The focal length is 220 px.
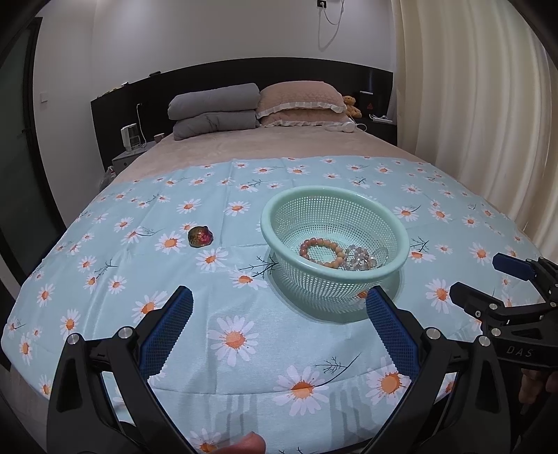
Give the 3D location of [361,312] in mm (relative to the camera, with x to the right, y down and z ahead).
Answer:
(107, 110, 248)

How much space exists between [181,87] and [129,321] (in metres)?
1.890

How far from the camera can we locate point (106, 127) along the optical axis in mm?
1433

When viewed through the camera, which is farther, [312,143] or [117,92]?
[117,92]

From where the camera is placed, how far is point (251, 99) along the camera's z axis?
1.271m

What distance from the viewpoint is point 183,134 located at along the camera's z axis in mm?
1271

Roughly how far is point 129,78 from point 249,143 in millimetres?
1603

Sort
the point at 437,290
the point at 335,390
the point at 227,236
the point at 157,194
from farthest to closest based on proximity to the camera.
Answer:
1. the point at 157,194
2. the point at 227,236
3. the point at 437,290
4. the point at 335,390

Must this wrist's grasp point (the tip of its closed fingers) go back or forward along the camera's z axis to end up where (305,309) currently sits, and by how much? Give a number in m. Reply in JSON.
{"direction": "forward", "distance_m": 0.126}

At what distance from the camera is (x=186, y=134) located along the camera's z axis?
50.21 inches

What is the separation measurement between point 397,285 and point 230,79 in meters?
1.871

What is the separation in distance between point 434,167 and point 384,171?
15.60 inches

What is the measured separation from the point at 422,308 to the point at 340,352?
138mm

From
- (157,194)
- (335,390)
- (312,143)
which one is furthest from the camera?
(312,143)

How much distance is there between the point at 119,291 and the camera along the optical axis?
265 mm

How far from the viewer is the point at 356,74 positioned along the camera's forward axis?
60.97 inches

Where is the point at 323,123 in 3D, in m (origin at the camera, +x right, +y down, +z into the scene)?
(0.330, -0.756, 1.412)

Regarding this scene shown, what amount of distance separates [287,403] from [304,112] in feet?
5.254

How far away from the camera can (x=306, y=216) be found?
0.380 m

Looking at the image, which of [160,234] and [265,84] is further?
[265,84]

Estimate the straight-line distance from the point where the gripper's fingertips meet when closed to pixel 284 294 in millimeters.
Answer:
154

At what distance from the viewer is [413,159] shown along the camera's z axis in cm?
82.8

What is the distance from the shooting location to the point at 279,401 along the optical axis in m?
0.172

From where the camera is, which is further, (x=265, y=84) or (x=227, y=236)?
(x=265, y=84)

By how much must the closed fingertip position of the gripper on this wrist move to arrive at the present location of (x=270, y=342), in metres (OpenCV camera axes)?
(-0.009, 0.099, 0.093)

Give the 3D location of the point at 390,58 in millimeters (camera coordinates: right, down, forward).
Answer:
(1150, -1734, 1461)

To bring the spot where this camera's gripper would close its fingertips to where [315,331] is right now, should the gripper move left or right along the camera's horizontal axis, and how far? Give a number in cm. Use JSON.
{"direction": "right", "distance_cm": 4.4}
